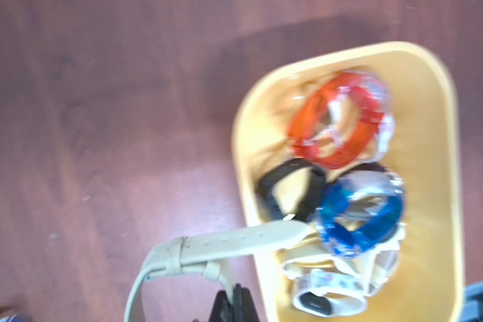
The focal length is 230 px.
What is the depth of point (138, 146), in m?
0.216
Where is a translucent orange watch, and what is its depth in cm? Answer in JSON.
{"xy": [358, 85], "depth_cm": 18.0}
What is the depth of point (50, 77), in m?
0.200
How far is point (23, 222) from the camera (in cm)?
21.5
